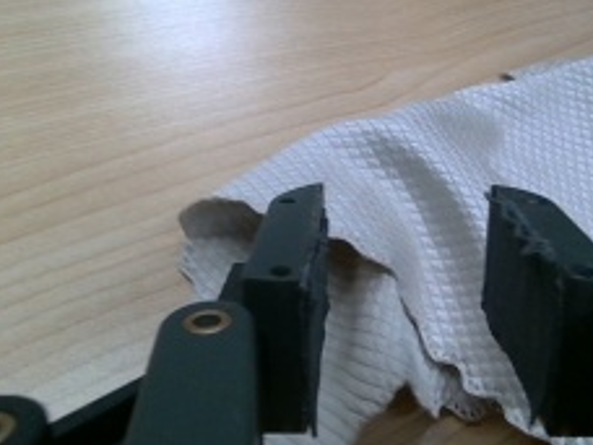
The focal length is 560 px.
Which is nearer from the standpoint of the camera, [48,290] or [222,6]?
[48,290]

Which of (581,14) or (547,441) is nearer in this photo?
(547,441)

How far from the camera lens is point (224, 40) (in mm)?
204

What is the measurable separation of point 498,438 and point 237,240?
0.078 meters

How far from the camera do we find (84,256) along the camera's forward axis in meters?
0.150

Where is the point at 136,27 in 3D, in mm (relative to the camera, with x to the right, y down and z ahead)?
(-56, -69, 205)

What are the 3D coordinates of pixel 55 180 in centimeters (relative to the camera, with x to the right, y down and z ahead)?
(-6.7, -1.2, 16.4)

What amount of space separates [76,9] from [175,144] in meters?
0.076

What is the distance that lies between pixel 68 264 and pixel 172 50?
88 mm

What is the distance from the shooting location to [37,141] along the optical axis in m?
0.171

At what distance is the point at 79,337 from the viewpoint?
0.450 ft

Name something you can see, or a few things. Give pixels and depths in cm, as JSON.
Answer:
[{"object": "table", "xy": [61, 68], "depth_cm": 19.0}]

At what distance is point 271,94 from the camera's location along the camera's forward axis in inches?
7.46

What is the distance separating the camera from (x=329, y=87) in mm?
194

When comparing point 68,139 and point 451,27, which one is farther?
point 451,27

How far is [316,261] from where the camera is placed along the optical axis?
8.5cm

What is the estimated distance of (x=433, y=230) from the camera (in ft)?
0.449

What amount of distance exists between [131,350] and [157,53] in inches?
4.25
